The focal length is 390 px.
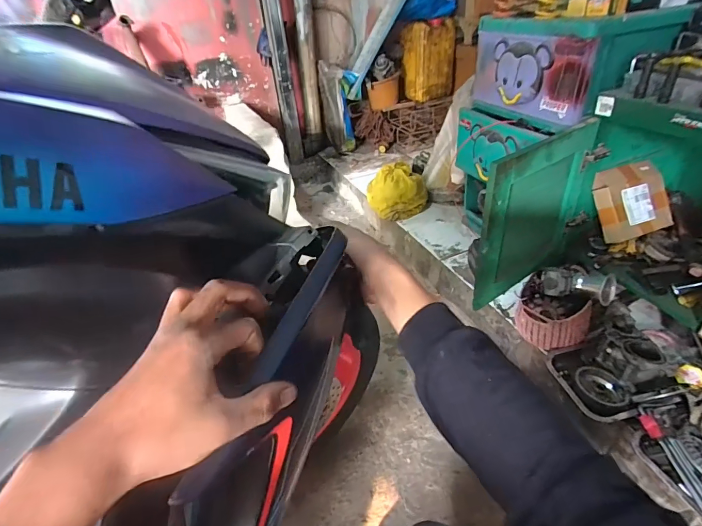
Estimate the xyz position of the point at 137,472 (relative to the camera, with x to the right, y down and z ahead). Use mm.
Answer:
(-116, 114, 212)

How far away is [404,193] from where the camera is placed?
1.48 metres

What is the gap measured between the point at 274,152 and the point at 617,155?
1.09 meters

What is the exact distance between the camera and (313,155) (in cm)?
216.5

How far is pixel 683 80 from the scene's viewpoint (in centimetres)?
77.8

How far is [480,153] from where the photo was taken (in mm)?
1154

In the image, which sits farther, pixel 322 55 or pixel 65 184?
pixel 322 55

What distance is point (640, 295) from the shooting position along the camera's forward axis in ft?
3.32

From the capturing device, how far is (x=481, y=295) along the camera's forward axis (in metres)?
0.97

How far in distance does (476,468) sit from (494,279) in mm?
704

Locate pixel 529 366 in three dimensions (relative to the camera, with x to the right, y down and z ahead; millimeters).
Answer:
(456, 266, 1001)

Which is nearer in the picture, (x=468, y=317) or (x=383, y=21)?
(x=468, y=317)

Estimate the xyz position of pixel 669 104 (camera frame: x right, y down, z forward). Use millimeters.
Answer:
(666, -331, 817)

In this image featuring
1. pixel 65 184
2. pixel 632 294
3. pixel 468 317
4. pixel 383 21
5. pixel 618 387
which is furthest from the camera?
pixel 383 21

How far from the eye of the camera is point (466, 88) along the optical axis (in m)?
1.25

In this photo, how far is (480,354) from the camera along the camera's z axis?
332mm

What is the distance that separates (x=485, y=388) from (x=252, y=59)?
2.02 meters

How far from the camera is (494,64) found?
42.17 inches

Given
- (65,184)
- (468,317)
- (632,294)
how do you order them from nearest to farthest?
(65,184) → (632,294) → (468,317)

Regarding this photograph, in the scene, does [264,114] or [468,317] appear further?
[264,114]

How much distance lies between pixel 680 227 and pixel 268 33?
1.74m

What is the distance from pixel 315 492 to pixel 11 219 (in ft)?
2.96

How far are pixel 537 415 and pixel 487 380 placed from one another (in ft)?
0.14
